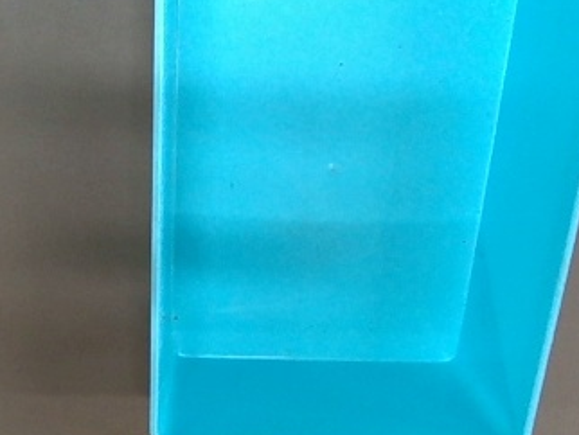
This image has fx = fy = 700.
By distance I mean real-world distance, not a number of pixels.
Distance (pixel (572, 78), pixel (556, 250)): 9.9 centimetres
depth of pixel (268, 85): 46.7 centimetres
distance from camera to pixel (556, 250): 43.1 centimetres
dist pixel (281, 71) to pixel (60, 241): 19.4 centimetres
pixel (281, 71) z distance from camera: 46.5 centimetres
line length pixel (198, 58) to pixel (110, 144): 8.3 centimetres
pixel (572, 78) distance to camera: 41.9 centimetres
